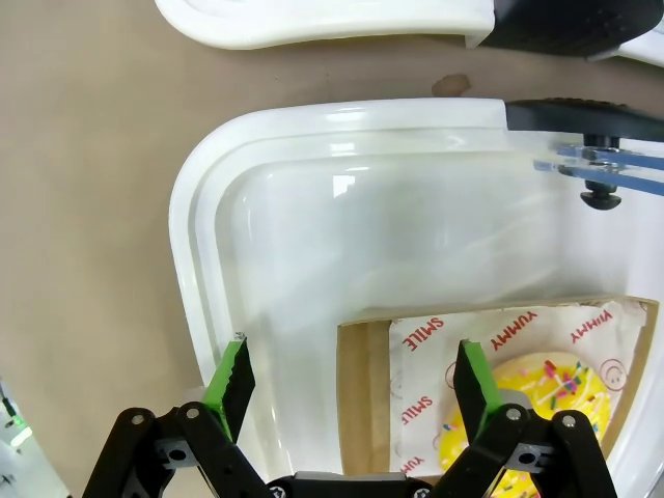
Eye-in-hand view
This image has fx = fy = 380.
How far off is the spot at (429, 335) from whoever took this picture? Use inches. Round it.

It's about 6 inches away.

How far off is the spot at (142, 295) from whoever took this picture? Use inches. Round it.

It's about 7 inches away.

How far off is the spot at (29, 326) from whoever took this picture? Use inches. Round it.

It's about 8 inches away.

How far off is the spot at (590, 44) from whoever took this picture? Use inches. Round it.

It's about 4 inches away.

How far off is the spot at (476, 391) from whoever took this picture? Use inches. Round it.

It's about 4 inches away.

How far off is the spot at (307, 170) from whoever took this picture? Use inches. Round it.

It's about 6 inches away.

